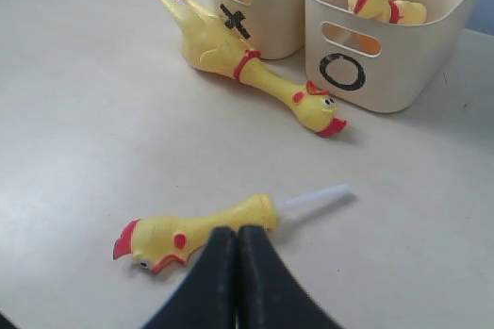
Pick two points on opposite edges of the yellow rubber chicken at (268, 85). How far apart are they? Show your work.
Real size: about 27.6 cm
Edges: (172, 17), (335, 132)
Size in the image = sqrt((335 - 172)^2 + (132 - 17)^2) = 199 px
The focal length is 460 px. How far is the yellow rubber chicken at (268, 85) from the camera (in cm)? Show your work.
Distance from the camera = focal length * real size / size in the image = 460 * 27.6 / 199 = 63.8 cm
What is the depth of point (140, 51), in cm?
73.8
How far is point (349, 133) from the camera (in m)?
0.593
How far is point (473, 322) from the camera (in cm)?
42.3
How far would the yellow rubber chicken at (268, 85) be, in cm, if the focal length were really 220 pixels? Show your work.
Distance from the camera = focal length * real size / size in the image = 220 * 27.6 / 199 = 30.5 cm
